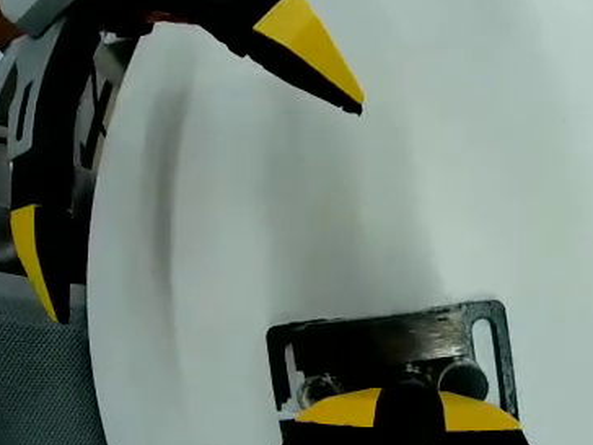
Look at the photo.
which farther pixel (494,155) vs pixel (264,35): pixel (494,155)
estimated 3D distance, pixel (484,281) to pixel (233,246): 0.16 meters
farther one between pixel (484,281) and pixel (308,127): pixel (308,127)
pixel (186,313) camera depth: 0.23 meters
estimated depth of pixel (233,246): 0.23 meters
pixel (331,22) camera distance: 0.26 meters
